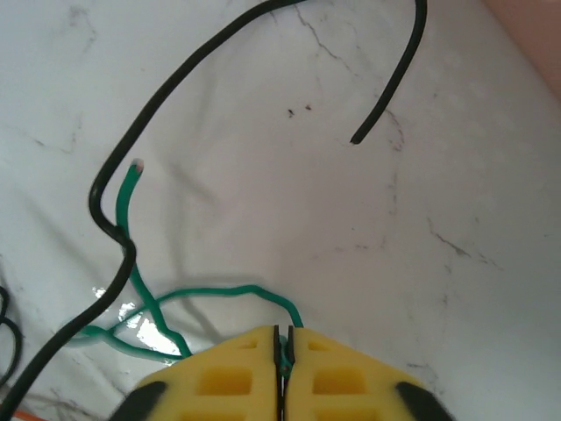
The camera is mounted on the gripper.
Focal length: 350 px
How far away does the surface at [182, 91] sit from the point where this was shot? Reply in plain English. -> The camera depth at the surface at [182, 91] is 10.4 centimeters.
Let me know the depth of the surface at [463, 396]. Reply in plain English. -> The surface at [463, 396] sits 10.9 centimeters from the camera.
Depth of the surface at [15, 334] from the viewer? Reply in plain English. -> The camera is separated from the surface at [15, 334] by 11.0 centimeters.
